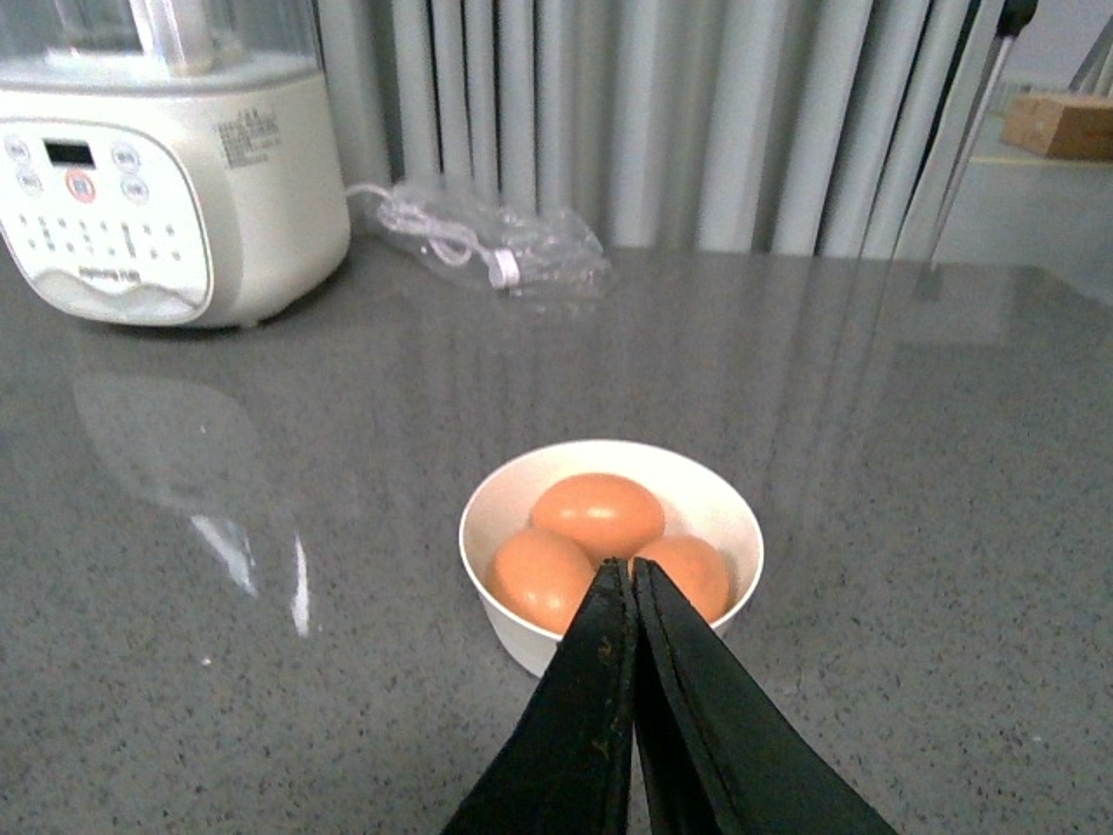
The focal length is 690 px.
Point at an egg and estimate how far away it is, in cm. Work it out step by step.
Pixel: (539, 573)
Edges: (519, 614), (560, 536)
Size in pixels = √((560 − 519)² + (614 − 536)²) = 88 px
True size ≈ 3.5 cm
Distance from the camera = focal length × true size / size in pixels = 690 × 3.5 / 88 = 27.4 cm
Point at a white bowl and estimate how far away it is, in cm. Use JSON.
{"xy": [701, 505], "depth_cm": 30.3}
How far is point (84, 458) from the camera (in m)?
0.389
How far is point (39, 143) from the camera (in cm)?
42.5
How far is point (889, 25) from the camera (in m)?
0.584
